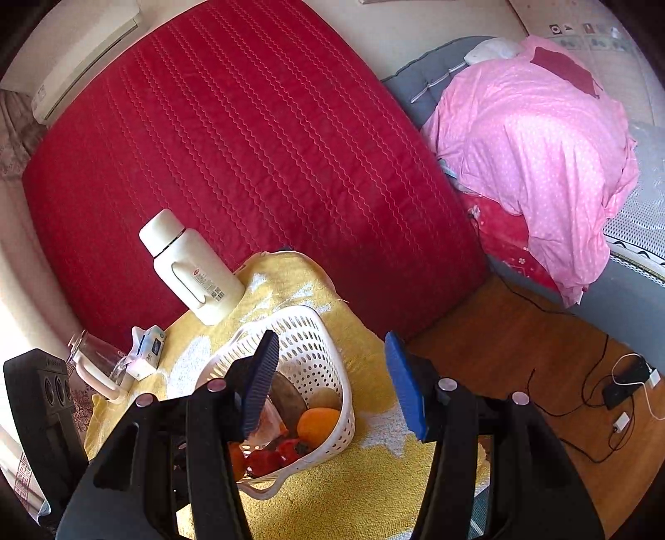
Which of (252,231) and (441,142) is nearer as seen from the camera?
(252,231)

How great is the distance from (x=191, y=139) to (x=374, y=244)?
2.668ft

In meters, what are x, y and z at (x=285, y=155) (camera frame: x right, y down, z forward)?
(-0.160, -0.422, 0.849)

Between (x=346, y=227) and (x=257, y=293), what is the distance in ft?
1.692

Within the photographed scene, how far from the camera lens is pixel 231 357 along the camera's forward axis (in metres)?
0.265

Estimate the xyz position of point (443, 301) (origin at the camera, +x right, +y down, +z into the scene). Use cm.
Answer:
(49.6, 12.6, 103.5)

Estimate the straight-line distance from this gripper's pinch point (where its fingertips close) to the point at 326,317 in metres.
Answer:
0.213

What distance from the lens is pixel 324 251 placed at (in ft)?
3.016

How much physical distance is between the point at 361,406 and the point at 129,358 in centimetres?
59.3

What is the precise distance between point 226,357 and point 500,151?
97.1cm

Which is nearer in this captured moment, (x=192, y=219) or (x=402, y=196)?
(x=192, y=219)

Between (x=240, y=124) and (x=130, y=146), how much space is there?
48.6 centimetres

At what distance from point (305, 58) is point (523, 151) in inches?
35.19

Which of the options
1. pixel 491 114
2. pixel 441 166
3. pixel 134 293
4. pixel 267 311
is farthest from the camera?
pixel 441 166

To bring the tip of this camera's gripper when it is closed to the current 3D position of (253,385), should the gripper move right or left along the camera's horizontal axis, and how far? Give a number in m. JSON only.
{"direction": "left", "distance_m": 0.029}

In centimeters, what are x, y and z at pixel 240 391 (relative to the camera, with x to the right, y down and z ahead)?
(-3.1, 4.1, 7.8)

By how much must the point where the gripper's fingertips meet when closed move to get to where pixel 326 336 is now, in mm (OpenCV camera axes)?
(-4, 15, 72)

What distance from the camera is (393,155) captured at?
89.8cm

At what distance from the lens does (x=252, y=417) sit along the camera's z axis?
76mm

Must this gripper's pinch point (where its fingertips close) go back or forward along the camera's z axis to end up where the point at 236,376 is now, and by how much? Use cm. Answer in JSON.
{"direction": "back", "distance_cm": 4.3}

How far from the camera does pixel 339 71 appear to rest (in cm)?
81.0

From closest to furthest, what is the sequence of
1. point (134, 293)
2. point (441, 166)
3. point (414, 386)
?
1. point (414, 386)
2. point (134, 293)
3. point (441, 166)

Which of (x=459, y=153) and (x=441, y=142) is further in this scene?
(x=441, y=142)

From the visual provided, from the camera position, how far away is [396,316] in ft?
3.313

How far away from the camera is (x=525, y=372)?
0.657 meters

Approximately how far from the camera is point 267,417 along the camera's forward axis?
0.197 m

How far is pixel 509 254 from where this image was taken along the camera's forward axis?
33.72 inches
